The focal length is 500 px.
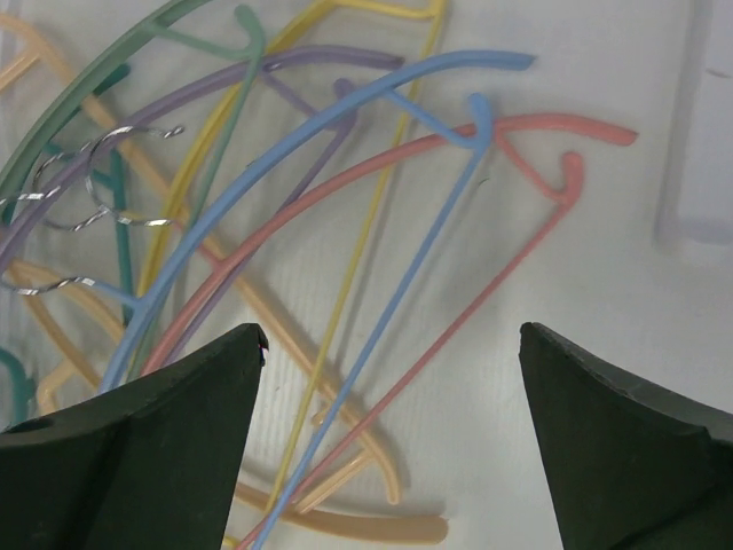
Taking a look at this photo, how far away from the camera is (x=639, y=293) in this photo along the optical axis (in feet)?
0.888

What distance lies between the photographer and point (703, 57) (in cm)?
24.8

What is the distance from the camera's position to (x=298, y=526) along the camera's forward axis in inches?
11.88

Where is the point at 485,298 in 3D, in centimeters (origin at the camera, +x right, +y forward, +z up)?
(6.9, 28.3, -1.4)

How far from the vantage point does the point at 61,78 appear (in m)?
0.309

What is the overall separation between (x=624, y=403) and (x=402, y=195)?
8.54 inches

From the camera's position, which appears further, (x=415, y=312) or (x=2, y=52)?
(x=2, y=52)

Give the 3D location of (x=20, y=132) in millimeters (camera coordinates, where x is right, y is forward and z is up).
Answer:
(-216, 319, 89)

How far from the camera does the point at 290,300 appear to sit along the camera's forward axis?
0.300 metres

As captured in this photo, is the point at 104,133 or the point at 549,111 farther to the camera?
the point at 104,133

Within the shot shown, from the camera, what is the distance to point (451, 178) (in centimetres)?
28.4

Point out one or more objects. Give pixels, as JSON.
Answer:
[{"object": "pink hanger", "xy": [575, 125]}, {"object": "blue hanger", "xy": [472, 60]}, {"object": "peach hanger", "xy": [363, 526]}]

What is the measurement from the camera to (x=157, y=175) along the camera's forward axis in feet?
0.988

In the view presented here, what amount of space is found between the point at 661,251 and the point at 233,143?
10.03 inches

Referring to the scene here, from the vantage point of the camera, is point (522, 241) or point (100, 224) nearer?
point (522, 241)

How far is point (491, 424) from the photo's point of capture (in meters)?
0.285

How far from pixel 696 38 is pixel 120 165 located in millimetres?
337
